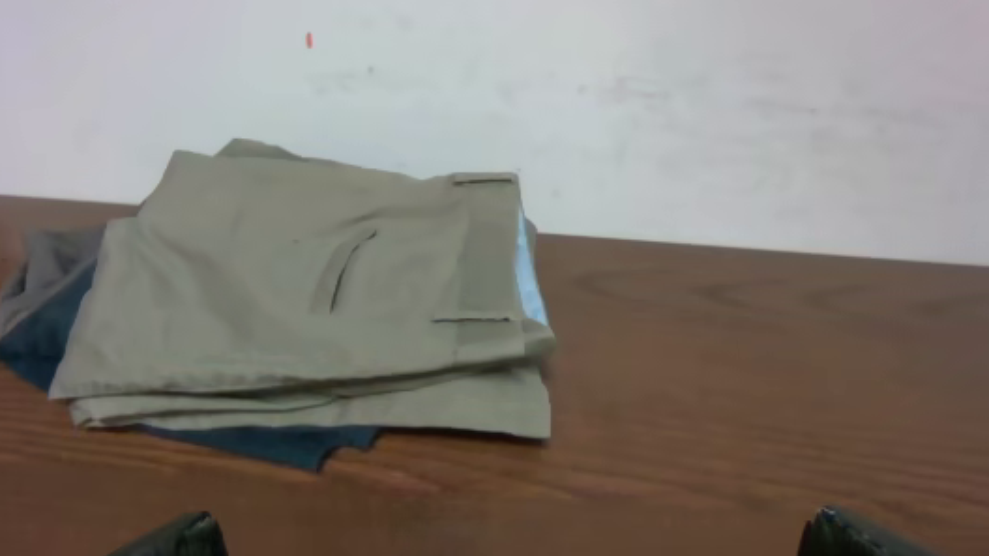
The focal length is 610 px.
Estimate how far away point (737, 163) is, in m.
0.57
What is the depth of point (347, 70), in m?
0.55
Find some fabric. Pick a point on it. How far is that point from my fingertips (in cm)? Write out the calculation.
Where the fingertips would meet: at (509, 541), depth ≈ 9.5 cm
Fabric: at (313, 279), depth ≈ 35.8 cm
Ahead = object depth - fingertip depth = 35.8 - 9.5 = 26.3 cm
Right of the fingertips ≈ -11.8 cm
Down from the fingertips ≈ -6.1 cm
Total distance = √(ahead² + right² + down²) = √(26.3² + (-11.8)² + (-6.1)²) = 29.5 cm
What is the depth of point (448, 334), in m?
0.34
